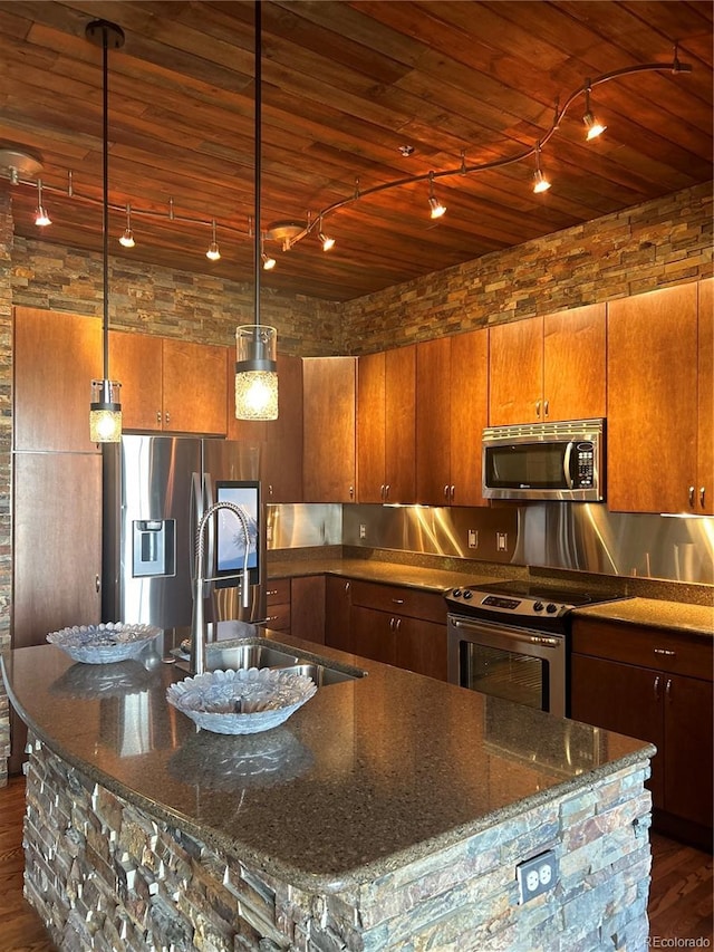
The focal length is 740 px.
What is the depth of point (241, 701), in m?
1.891
